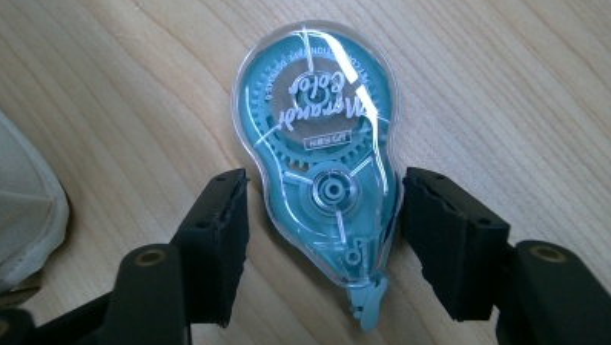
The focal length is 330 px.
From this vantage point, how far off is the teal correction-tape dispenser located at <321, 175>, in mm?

~100 millimetres

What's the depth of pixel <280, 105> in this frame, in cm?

~10.2 centimetres

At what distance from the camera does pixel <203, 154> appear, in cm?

~11.1 centimetres

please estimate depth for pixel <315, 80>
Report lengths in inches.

~4.0 inches

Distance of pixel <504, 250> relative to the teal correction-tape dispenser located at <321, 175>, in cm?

~5.0 centimetres

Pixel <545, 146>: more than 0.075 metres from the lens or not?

yes

